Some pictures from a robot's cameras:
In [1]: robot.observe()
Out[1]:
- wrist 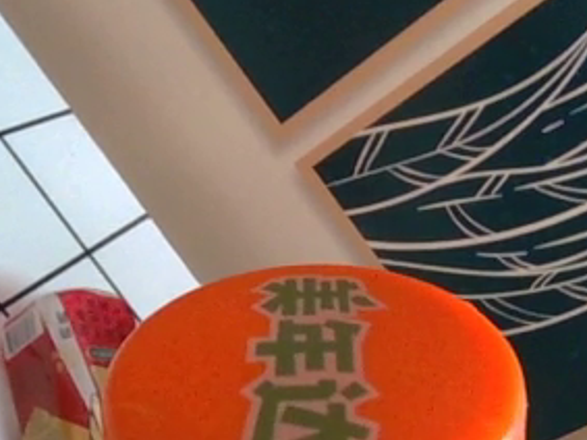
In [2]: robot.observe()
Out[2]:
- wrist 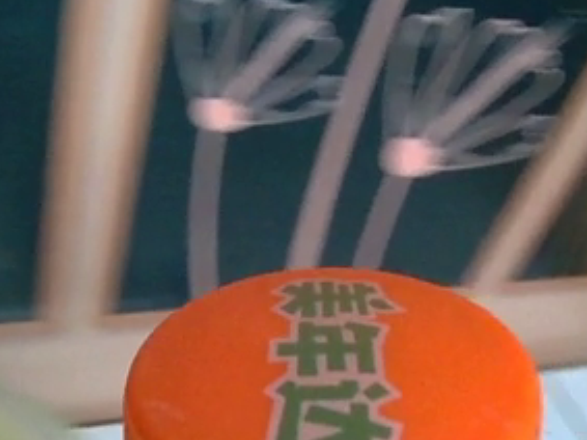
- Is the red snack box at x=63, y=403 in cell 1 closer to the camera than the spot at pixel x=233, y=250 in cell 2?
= yes
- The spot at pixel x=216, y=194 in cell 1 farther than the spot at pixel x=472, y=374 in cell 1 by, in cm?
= 63.4
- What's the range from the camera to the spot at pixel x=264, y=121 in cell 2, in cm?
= 49.6
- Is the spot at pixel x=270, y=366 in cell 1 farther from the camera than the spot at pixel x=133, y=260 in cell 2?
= no
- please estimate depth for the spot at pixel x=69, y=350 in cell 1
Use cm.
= 41.8
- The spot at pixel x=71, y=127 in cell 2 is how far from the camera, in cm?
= 44.9
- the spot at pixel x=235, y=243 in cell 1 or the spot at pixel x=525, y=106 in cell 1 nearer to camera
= spot at pixel x=525, y=106 in cell 1
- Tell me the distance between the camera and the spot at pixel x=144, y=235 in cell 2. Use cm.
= 52.1
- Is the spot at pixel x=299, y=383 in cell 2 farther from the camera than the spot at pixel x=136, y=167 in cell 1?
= no
